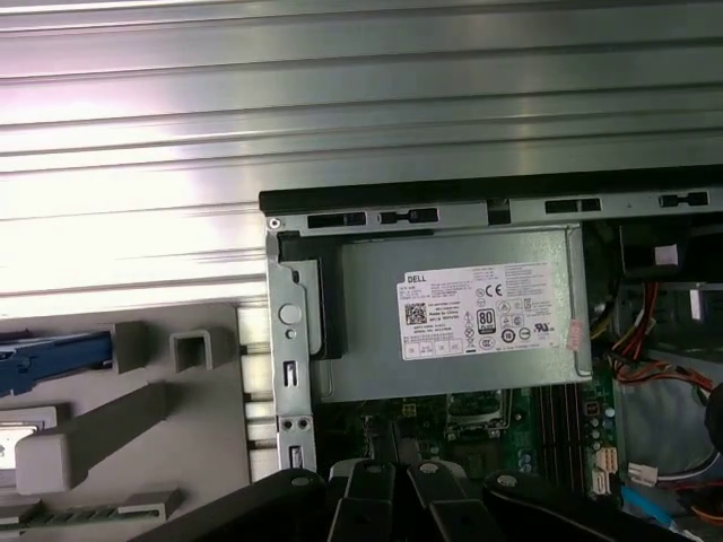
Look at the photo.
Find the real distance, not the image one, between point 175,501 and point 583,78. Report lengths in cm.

Approximately 49.2 cm.

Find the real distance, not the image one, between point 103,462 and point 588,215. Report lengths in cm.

Approximately 39.3 cm.

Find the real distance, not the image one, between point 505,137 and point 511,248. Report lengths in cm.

Approximately 20.2 cm.

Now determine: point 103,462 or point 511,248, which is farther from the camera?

Point 103,462.

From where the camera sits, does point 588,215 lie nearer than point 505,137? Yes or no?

Yes.

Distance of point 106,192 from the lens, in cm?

Approximately 37.3 cm.

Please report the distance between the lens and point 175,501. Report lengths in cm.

Approximately 35.4 cm.

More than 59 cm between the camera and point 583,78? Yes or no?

No.

